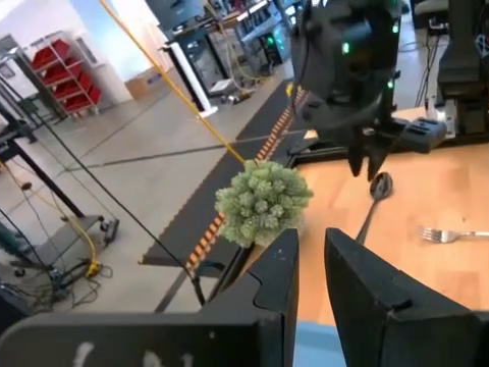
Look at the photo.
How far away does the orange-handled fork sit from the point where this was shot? 45.3 centimeters
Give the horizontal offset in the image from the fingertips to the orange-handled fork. 20.2 centimeters to the right
